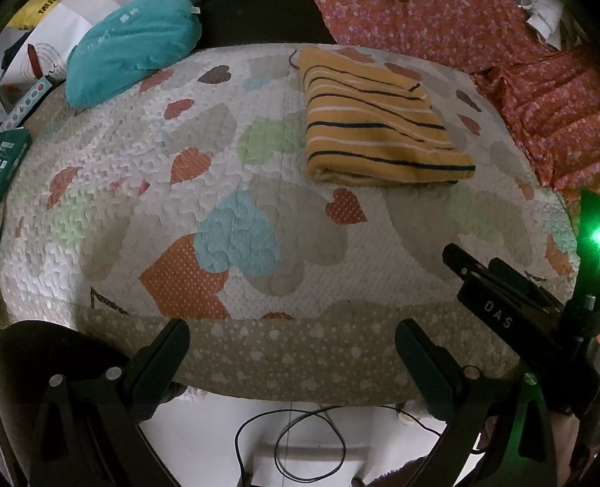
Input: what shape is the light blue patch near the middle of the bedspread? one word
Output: heart
Input: How far is pixel (x=432, y=208) from me, looking through this camera (inches)? Answer in a sentence.
Output: From the viewpoint of this photo, pixel (x=432, y=208) is 10.1 in away.
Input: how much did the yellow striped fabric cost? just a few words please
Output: can't tell from a photo
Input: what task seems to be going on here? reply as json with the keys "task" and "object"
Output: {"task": "folding or handling laundry", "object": "striped cloth"}
Input: Depth reading at the heart-patterned quilt seen at (x=236, y=205) (inches)? Answer in a sentence.
Output: Looking through the camera, the heart-patterned quilt seen at (x=236, y=205) is about 9.5 in away.
Input: Find the depth of pixel (x=306, y=409). Report lengths in inches. Answer in a sentence.
Output: Seen from the camera, pixel (x=306, y=409) lies at a depth of 17.2 in.
Input: Would you say pixel (x=123, y=185) sits under 20 in away from the camera?
Output: yep
